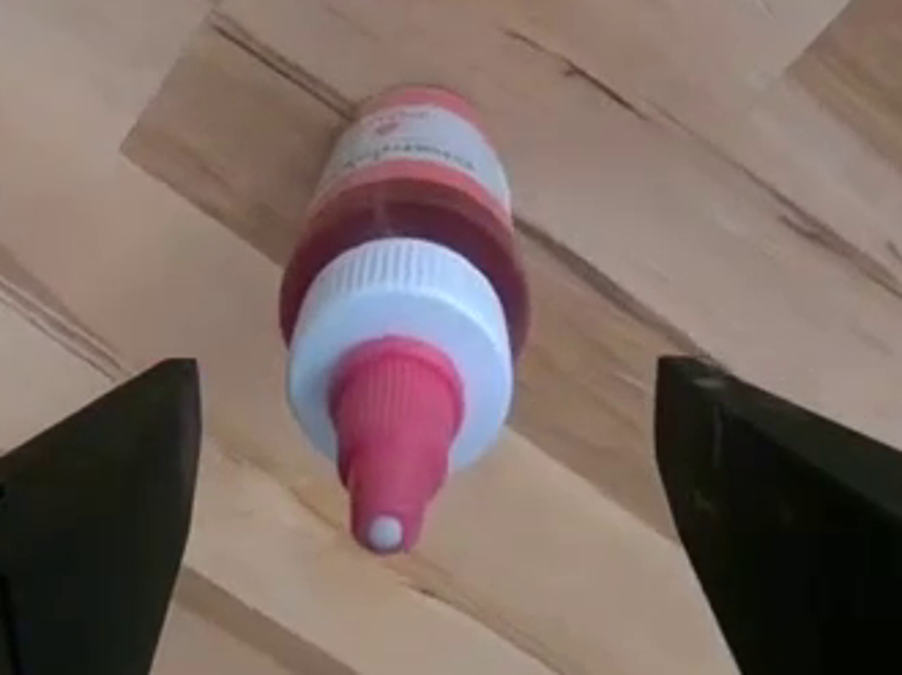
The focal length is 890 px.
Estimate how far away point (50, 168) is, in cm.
19.9
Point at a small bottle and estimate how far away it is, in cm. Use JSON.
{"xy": [403, 293], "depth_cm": 10.4}
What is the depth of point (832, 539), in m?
0.072
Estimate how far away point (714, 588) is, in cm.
9.2
